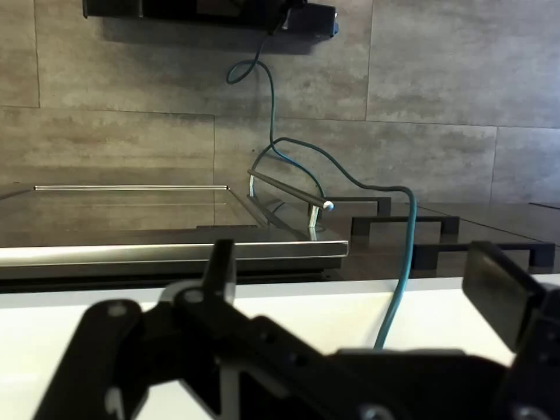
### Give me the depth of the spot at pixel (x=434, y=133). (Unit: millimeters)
About 1627 mm

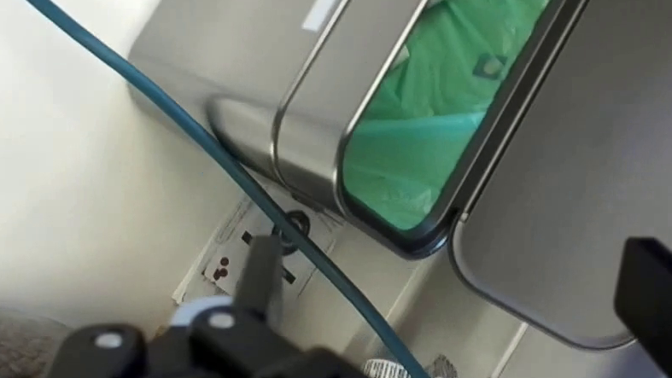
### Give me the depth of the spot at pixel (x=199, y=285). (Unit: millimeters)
About 504 mm

